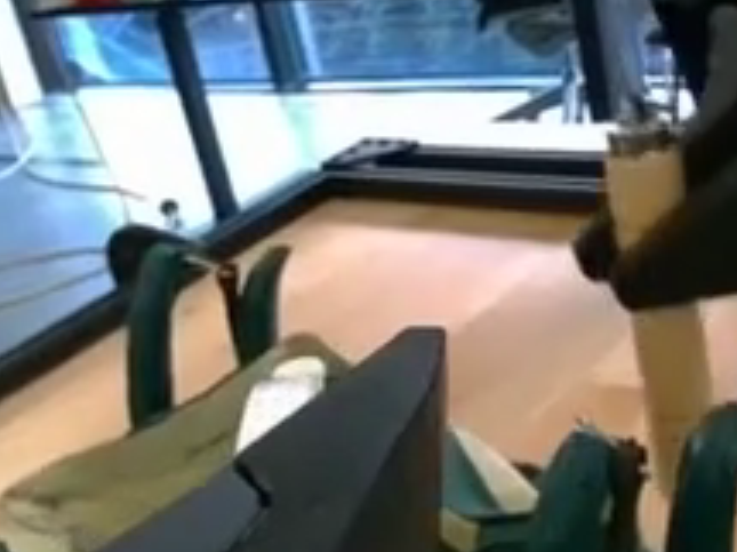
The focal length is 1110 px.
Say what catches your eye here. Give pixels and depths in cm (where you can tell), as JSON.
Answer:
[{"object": "trowel", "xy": [670, 327], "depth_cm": 25.2}, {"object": "gardening bag", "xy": [207, 454]}]

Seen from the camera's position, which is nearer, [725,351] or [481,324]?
[725,351]

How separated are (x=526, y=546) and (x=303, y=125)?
4048 millimetres

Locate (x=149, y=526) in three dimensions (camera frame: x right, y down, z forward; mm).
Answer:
(-13, 15, 70)

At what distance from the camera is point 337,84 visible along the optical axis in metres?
4.474

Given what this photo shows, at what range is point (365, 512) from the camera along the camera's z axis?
7.1 cm

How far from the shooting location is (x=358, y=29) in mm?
4302

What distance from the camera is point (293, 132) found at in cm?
414.9

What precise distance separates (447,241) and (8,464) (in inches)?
12.56

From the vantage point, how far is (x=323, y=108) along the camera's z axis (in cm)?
438.8

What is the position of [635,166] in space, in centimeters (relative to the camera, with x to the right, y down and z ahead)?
(6.0, -2.4, 24.1)

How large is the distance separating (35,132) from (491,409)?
4.815 meters

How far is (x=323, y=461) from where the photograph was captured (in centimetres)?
7.7

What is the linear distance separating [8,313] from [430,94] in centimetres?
174.5

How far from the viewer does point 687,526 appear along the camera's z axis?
230mm

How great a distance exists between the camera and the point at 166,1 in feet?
9.271
